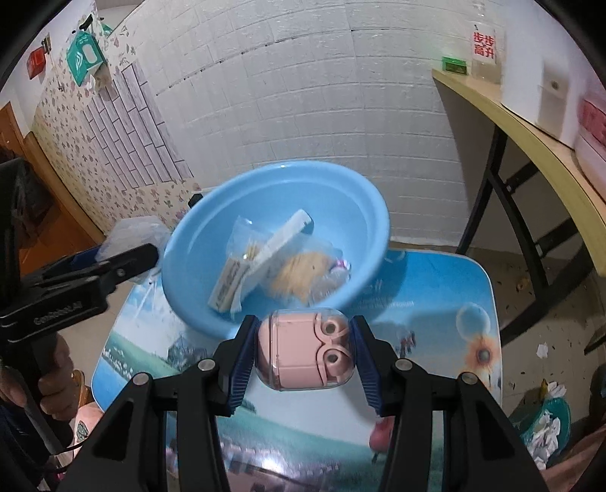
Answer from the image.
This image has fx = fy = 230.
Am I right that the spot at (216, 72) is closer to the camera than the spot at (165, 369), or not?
No.
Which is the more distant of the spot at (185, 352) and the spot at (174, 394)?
The spot at (185, 352).
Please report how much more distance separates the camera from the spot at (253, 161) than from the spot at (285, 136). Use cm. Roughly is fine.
10 cm.
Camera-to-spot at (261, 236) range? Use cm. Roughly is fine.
34 cm.
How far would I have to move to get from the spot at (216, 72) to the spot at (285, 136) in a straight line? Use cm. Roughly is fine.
32 cm.
